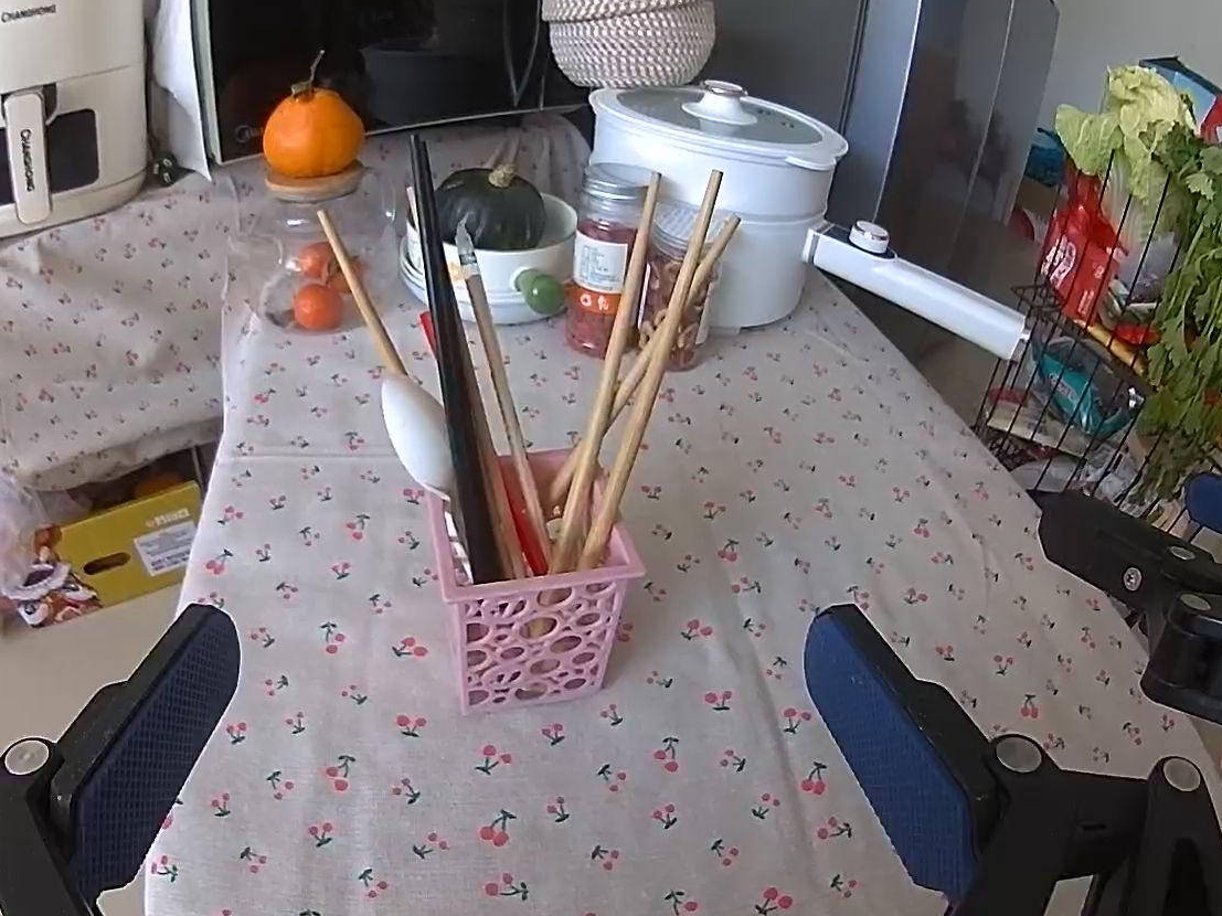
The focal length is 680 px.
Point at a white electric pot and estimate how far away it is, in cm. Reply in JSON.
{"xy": [776, 157], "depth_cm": 46.4}
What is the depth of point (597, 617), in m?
0.271
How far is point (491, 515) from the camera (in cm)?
27.2
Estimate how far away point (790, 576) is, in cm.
37.3
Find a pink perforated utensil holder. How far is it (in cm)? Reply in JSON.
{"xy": [531, 639], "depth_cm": 26.8}
